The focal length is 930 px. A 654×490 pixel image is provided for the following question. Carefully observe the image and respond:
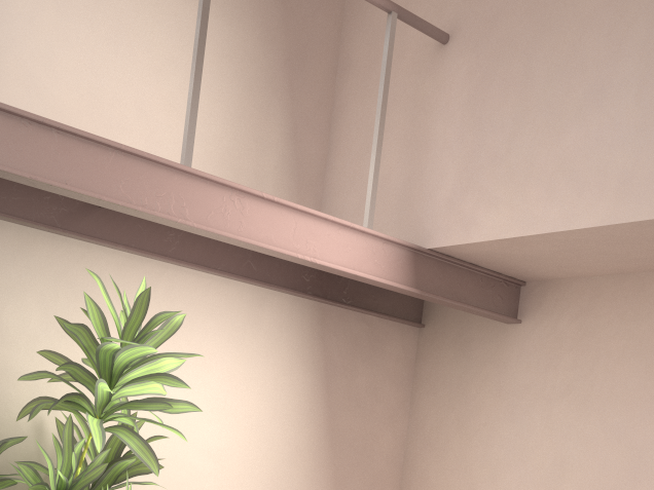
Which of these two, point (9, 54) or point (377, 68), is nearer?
point (9, 54)

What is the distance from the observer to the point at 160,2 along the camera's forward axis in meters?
4.52

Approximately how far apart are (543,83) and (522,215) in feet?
1.74

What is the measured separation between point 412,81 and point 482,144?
0.63m

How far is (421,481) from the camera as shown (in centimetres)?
486

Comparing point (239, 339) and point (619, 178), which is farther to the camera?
point (239, 339)

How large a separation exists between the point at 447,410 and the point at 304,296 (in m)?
0.97

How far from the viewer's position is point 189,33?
4.59m

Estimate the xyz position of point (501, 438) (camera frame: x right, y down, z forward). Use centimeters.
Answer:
(86, 94, 450)

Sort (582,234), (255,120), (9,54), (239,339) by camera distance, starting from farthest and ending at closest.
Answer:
(255,120) > (239,339) > (9,54) > (582,234)

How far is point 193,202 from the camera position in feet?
11.7

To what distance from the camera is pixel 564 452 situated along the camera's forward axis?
4.18m

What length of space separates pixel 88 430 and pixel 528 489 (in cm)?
203

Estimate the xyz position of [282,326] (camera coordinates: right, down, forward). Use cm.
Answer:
(-22, 39, 461)

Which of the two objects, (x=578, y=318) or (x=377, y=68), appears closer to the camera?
(x=578, y=318)

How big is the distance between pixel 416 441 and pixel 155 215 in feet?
7.17

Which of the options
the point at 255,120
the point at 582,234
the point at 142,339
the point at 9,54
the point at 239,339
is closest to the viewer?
the point at 142,339

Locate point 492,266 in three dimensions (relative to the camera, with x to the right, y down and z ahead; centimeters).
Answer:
(77, 10, 441)

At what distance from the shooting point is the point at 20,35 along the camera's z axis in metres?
4.11

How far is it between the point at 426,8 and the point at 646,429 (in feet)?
7.18

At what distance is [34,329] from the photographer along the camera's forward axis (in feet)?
12.7

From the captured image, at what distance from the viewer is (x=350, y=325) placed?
4868mm

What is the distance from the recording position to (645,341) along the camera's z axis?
4.00 metres
